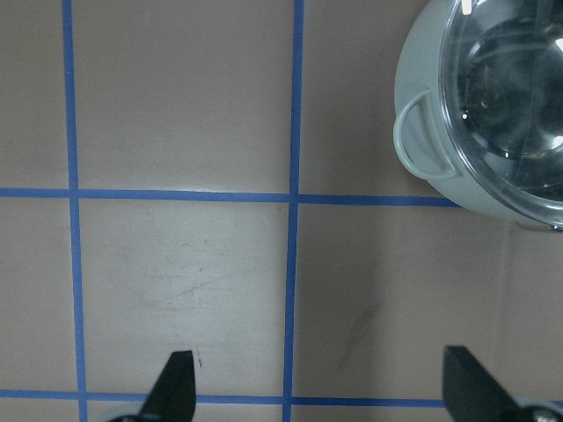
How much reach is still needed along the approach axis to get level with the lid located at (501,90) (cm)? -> 23.7 centimeters.
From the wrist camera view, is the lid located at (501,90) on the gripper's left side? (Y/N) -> N.
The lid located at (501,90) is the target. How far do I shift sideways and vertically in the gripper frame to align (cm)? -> Right by 19.2 centimeters and up by 14.8 centimeters.
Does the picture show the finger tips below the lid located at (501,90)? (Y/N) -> Y.
